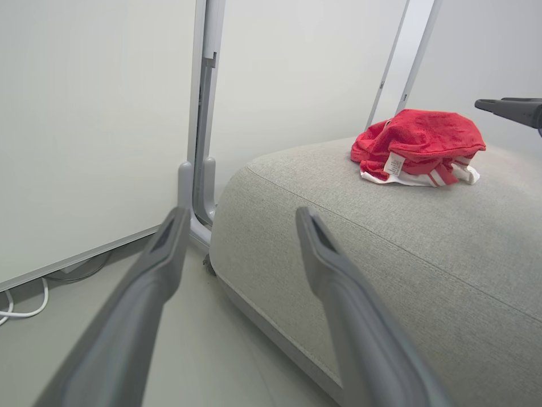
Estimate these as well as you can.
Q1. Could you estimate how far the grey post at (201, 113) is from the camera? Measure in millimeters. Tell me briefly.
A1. 667 millimetres or so.

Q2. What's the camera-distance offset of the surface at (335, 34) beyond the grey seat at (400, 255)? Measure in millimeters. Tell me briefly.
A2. Approximately 612 millimetres.

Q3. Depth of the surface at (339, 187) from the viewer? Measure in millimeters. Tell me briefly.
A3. Roughly 409 millimetres.

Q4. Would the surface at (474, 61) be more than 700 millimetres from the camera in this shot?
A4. yes

